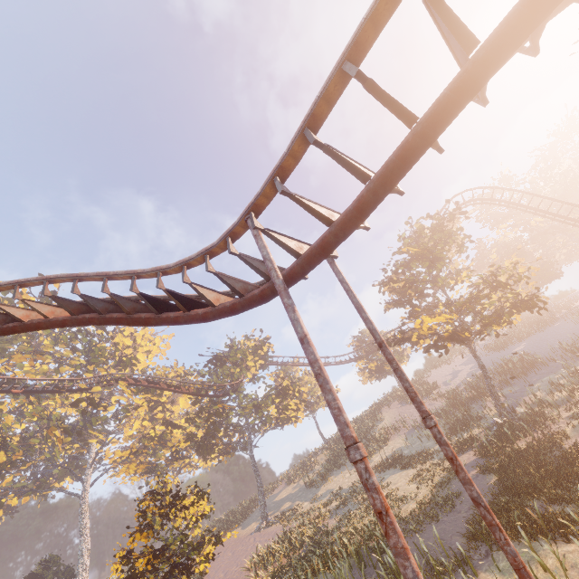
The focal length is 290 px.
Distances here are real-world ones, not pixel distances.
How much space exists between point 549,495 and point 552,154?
7741 cm

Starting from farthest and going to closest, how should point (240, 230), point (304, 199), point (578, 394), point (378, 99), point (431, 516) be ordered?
1. point (578, 394)
2. point (431, 516)
3. point (240, 230)
4. point (304, 199)
5. point (378, 99)

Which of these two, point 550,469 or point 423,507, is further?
point 423,507

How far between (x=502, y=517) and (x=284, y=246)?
1387 centimetres

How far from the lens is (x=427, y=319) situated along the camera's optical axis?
63.9 feet

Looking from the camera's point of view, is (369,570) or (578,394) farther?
(578,394)

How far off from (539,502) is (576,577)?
3.73 metres

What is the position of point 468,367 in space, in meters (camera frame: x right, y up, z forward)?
(26.50, -11.61, 42.94)

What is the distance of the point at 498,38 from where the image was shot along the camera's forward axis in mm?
3230

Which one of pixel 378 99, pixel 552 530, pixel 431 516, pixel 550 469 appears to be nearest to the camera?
pixel 378 99

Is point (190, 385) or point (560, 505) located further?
point (190, 385)

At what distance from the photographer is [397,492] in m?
20.0

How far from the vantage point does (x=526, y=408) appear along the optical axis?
20641mm

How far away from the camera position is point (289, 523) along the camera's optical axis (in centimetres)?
2541

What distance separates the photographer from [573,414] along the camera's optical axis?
16.7m

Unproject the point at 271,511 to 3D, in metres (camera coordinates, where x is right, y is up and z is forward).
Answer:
(-1.99, -25.01, 32.59)

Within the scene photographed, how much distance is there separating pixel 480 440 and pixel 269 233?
74.8ft

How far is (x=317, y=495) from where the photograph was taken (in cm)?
2942

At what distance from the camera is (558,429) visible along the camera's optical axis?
51.5ft

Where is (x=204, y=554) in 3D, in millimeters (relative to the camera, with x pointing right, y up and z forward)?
(-4457, -13797, 15094)

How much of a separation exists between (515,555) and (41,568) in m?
44.7

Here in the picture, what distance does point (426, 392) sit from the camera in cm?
4062

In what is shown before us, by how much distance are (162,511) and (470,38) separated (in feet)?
75.5
